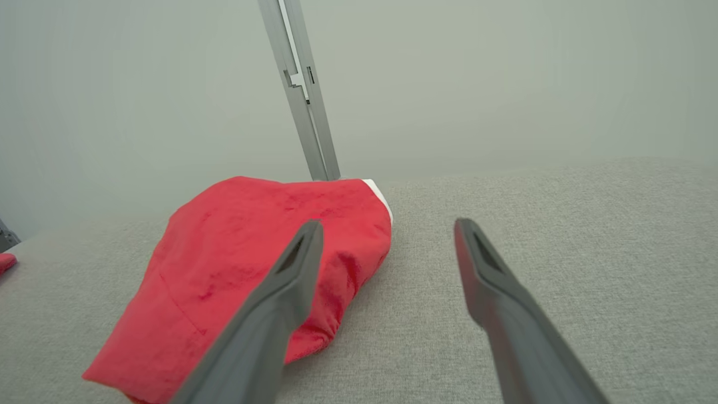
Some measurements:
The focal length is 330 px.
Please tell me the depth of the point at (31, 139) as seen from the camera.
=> ~842 millimetres.
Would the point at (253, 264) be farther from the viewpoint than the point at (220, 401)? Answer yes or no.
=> Yes.
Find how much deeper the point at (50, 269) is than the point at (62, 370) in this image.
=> ~152 millimetres.
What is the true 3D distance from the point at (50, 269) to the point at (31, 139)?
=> ~667 millimetres.
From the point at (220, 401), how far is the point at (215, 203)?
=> ~213 millimetres.
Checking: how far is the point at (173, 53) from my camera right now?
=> ~708 millimetres.
